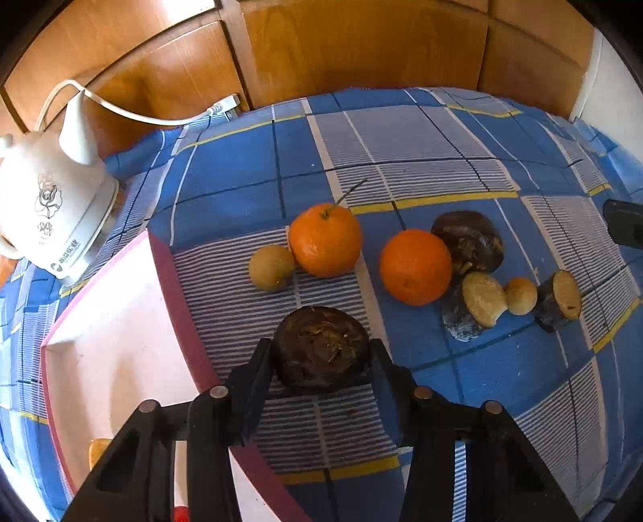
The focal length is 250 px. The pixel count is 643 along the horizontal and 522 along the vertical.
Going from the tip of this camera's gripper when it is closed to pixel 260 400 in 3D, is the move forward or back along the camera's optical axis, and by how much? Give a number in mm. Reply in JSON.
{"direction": "back", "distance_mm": 45}

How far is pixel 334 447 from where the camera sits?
4.06 inches

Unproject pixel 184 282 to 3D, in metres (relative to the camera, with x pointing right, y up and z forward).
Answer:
(-0.092, -0.001, 0.151)

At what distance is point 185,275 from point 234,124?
20.8 centimetres

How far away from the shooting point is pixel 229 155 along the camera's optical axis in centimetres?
21.0

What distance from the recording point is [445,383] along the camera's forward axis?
11.2 cm

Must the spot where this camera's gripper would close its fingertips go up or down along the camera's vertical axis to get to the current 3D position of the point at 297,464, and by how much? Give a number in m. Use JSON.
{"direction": "down", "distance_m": 0.059}

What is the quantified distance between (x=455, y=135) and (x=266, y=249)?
23.1 centimetres

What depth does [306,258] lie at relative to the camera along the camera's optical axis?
0.127 meters

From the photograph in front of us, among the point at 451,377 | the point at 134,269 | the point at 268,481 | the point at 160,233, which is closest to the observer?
the point at 268,481

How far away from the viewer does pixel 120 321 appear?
142 mm

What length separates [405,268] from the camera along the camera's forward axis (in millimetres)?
113

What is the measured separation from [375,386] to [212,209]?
6.60 inches

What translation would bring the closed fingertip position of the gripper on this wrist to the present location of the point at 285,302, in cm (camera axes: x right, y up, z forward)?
(-1.9, 2.2, 1.0)

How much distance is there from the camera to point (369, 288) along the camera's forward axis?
141 millimetres

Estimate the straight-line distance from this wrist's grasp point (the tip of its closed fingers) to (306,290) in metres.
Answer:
0.032

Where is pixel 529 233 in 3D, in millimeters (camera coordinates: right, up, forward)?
(173, 38, 146)

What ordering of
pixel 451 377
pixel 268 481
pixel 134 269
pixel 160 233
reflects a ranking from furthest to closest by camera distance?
1. pixel 160 233
2. pixel 134 269
3. pixel 451 377
4. pixel 268 481

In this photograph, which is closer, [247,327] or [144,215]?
[247,327]

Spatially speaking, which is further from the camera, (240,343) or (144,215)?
(144,215)

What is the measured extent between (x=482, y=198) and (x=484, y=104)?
236 millimetres

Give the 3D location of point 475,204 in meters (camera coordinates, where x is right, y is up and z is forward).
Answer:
(0.124, 0.060, 0.161)

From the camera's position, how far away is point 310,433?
10.7 centimetres

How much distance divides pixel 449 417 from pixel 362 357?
0.165 feet

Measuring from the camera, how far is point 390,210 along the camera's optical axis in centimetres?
16.4

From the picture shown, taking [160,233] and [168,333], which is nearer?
[168,333]

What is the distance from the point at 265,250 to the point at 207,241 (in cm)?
6.2
